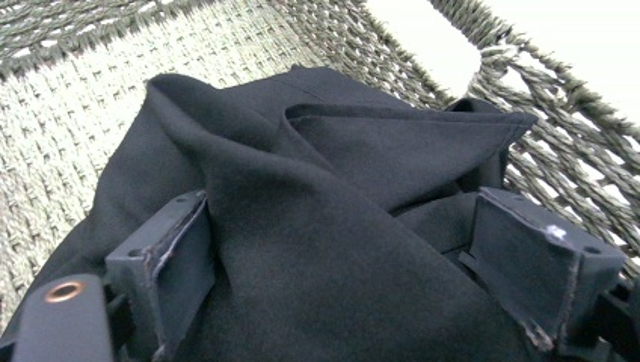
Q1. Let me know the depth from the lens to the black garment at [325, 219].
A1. roughly 7.7cm

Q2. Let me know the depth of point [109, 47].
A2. roughly 24.8cm

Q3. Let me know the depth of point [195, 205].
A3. roughly 8.4cm

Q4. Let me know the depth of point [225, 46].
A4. roughly 25.6cm

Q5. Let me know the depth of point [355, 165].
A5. roughly 9.7cm

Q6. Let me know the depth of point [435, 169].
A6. roughly 9.6cm

